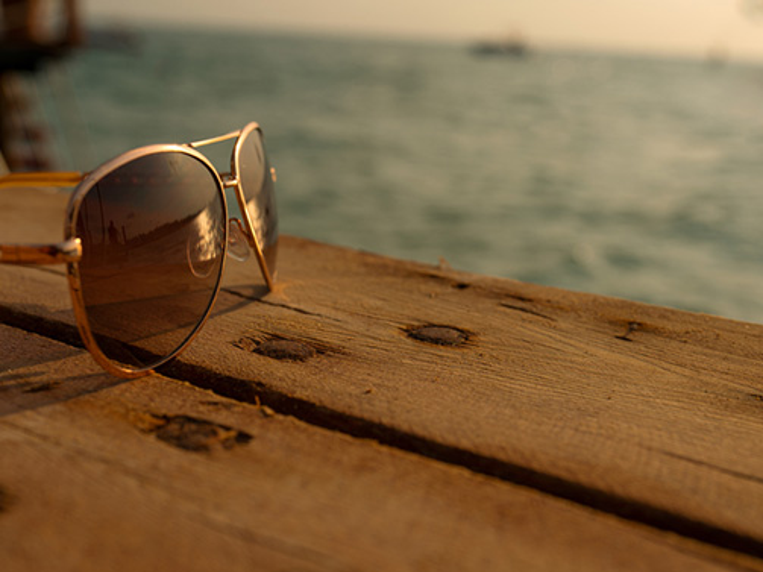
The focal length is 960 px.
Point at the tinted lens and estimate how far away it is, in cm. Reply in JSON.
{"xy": [150, 255], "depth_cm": 23.5}
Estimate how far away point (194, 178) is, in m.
0.247
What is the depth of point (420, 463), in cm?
18.3
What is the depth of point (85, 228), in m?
0.213
